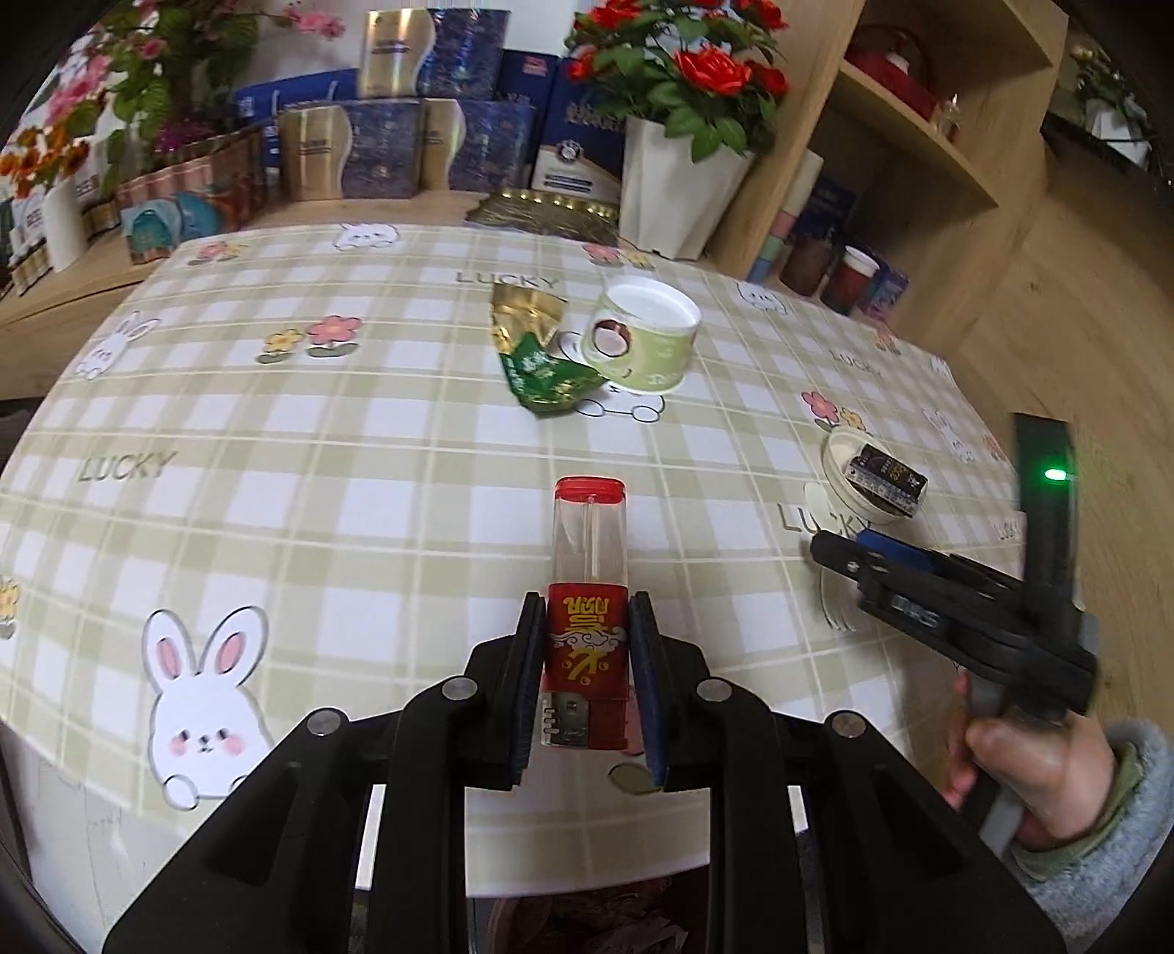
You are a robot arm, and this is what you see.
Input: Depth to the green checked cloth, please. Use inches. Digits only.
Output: 8.7
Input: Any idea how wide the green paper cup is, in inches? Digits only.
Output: 2.8
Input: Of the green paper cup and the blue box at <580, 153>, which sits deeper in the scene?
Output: blue box
